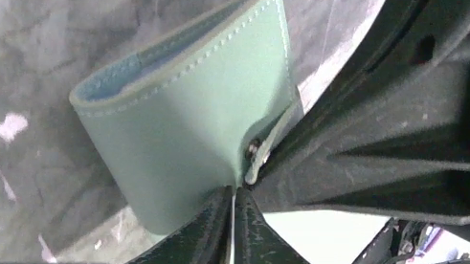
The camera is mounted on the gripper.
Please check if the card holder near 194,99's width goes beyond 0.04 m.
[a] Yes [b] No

a

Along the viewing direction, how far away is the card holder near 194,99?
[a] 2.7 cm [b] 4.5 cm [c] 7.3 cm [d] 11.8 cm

d

